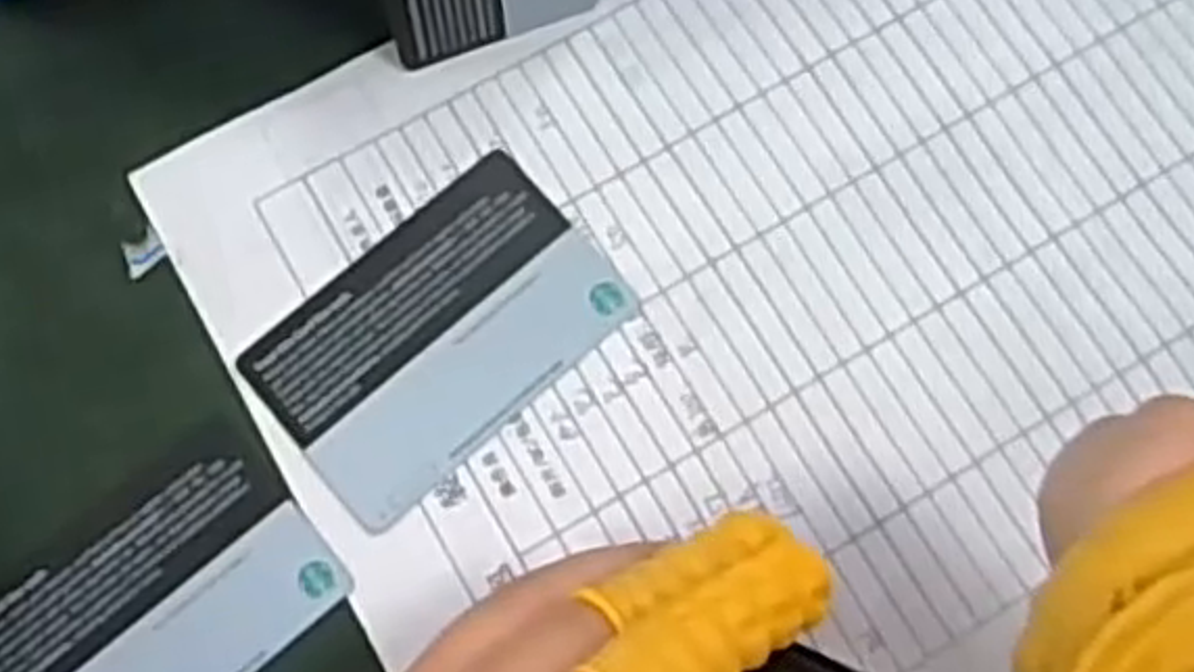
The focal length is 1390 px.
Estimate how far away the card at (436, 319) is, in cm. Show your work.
Edge pixels: (304, 460), (582, 230)
True size ≈ 8.6 cm
Apparent size = √((582 - 304)² + (460 - 230)²) = 361 px
Distance = focal length · true size / apparent size = 1390 · 8.6 / 361 = 33.1 cm
